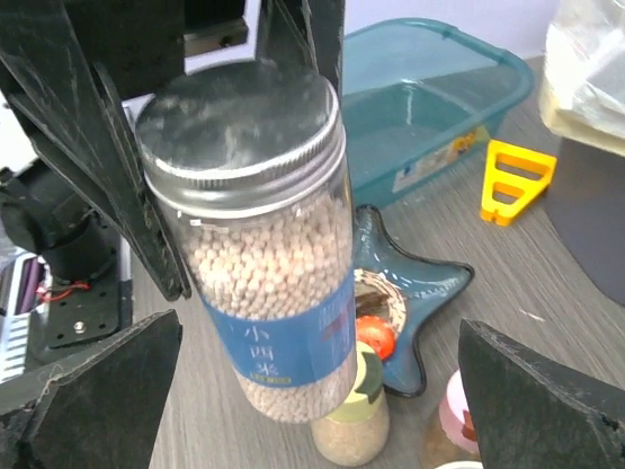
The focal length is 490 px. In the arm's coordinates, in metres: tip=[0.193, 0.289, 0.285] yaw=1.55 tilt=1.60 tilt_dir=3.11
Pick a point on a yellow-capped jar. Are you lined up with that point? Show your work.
Yellow-capped jar: pixel (351, 433)
Where the gripper would land, going straight down: below the image
Error right in the image: about 0.014 m
Error up in the image: about 0.056 m
Image right, in the arm's axes = (cos(yaw), sin(yaw)) = (cos(1.55), sin(1.55)) = (0.021, 1.000)
Image up, in the arm's axes = (-sin(yaw), cos(yaw)) = (-1.000, 0.021)
Move = error right * image right + error up * image up = 0.014 * (0.021, 1.000) + 0.056 * (-1.000, 0.021) = (-0.056, 0.015) m
Target = tip + move = (0.193, 0.289) + (-0.056, 0.015) = (0.137, 0.304) m
Distance to move = sqrt((-0.056)^2 + 0.015^2) = 0.058 m
Lined up (within 0.02 m)? 0.058 >= 0.02, so no
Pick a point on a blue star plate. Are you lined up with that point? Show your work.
Blue star plate: pixel (430, 281)
Where the gripper would land, going straight down: below the image
Error right in the image: about 0.094 m
Error up in the image: about 0.214 m
Image right, in the arm's axes = (cos(yaw), sin(yaw)) = (cos(1.55), sin(1.55)) = (0.021, 1.000)
Image up, in the arm's axes = (-sin(yaw), cos(yaw)) = (-1.000, 0.021)
Move = error right * image right + error up * image up = 0.094 * (0.021, 1.000) + 0.214 * (-1.000, 0.021) = (-0.212, 0.098) m
Target = tip + move = (0.193, 0.289) + (-0.212, 0.098) = (-0.019, 0.387) m
Distance to move = sqrt((-0.212)^2 + 0.098^2) = 0.234 m
Lined up (within 0.02 m)? 0.234 >= 0.02, so no
